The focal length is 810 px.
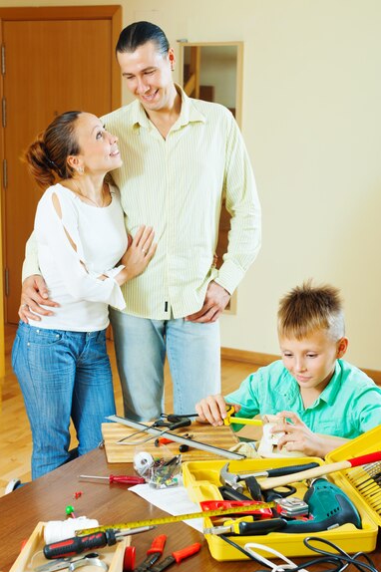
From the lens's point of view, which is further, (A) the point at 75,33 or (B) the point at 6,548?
(A) the point at 75,33

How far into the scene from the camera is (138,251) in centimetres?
231

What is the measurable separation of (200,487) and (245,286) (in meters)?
3.36

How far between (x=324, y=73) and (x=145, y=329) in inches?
100

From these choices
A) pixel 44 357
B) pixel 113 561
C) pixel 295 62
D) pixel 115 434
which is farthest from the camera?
pixel 295 62

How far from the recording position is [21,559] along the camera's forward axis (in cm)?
117

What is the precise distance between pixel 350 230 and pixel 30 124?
2.23 m

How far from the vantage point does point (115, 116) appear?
2370 millimetres

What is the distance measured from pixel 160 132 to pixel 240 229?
1.26 feet

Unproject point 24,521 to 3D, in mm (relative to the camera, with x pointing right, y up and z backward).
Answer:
(-287, -408, -1391)

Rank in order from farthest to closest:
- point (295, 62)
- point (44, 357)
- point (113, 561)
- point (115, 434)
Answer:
point (295, 62) > point (44, 357) > point (115, 434) > point (113, 561)

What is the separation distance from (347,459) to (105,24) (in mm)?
4051

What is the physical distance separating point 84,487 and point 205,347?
903 millimetres

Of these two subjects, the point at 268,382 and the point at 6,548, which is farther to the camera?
the point at 268,382

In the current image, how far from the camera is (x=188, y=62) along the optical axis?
186 inches

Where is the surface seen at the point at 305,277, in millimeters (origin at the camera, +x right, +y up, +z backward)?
(655, 48, -4590)

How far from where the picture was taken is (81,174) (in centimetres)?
226

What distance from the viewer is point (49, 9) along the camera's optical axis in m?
5.11

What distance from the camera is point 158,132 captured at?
2.33 m

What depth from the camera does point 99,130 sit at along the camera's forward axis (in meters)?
2.26

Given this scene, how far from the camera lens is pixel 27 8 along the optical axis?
203 inches

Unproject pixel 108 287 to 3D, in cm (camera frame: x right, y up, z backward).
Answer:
(-22, 0, -220)

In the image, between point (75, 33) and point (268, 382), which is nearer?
point (268, 382)
